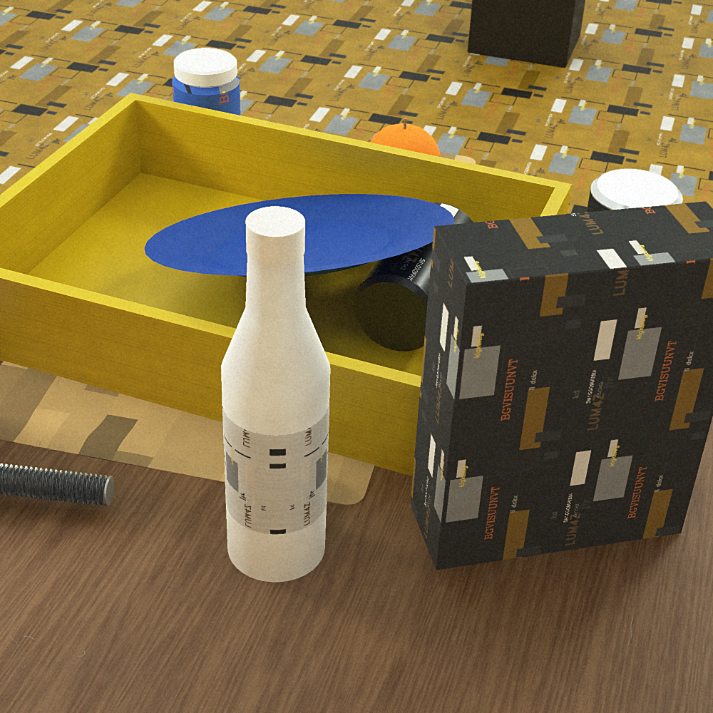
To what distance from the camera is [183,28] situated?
3.157 metres

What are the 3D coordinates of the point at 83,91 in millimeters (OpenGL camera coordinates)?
(-626, 608, -2839)

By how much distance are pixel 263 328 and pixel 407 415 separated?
17.4cm

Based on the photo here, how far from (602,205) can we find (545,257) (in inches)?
9.89

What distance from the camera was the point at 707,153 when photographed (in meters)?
2.704

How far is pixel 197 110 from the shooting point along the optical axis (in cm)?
107.6

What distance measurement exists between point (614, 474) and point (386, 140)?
45.0 centimetres

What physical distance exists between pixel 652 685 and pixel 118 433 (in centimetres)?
38.4

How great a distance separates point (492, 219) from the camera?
40.36 inches

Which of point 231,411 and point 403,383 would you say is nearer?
point 231,411

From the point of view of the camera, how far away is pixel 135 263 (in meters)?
1.008

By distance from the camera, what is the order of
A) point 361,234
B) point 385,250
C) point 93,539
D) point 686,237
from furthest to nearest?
1. point 361,234
2. point 385,250
3. point 93,539
4. point 686,237

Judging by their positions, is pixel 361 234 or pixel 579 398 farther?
pixel 361 234

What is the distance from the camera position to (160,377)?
852 millimetres

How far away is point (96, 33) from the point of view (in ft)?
10.206

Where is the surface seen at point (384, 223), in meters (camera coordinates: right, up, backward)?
(0.022, 0.104, -0.965)

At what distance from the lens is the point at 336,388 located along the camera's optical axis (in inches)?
31.47
